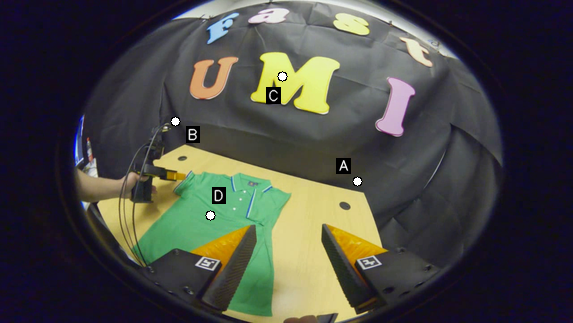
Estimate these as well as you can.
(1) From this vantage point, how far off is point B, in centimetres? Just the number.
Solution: 68
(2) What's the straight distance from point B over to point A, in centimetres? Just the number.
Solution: 116
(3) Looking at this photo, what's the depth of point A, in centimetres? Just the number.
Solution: 66
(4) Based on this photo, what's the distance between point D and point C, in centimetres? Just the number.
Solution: 67
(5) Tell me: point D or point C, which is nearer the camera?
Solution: point D
